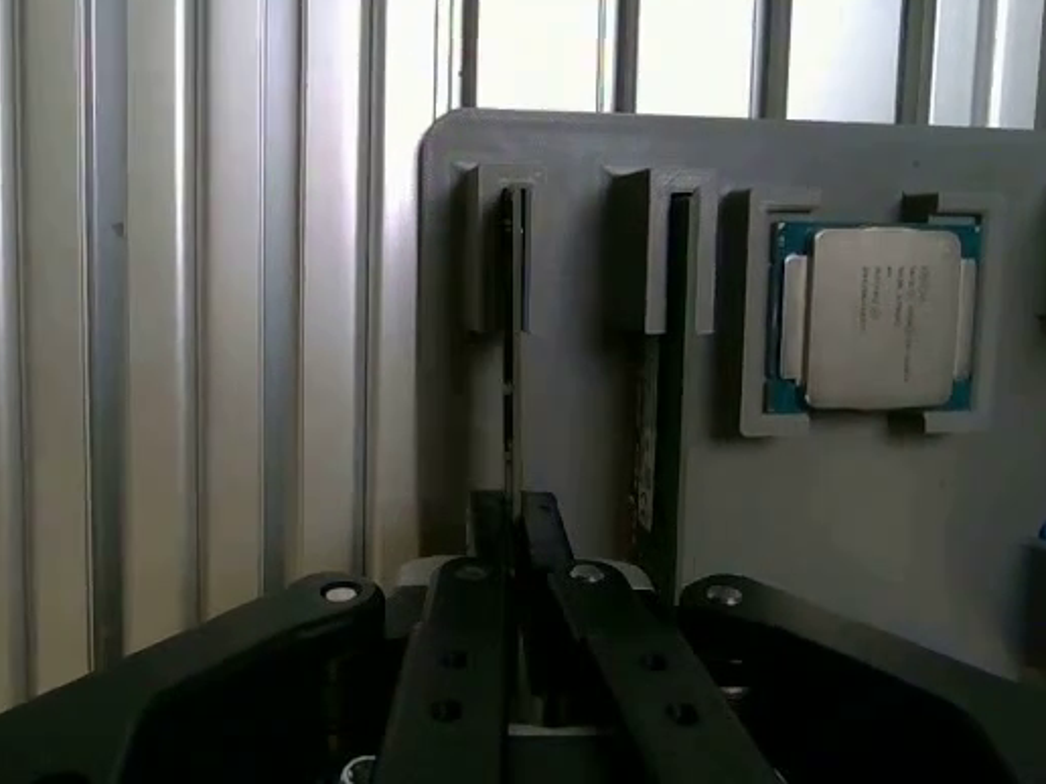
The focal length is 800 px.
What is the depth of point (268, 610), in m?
0.101
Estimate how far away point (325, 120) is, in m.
0.188
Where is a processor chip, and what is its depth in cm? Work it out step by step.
Location: (870, 317)
Endpoints: (870, 409), (875, 225)
Apparent size = sqrt((875 - 870)**2 + (409 - 225)**2) = 184 px
Physical size ~ 4.2 cm
Depth = focal length * physical size / apparent size = 800 * 4.2 / 184 = 18.3 cm
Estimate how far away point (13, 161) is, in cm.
18.2
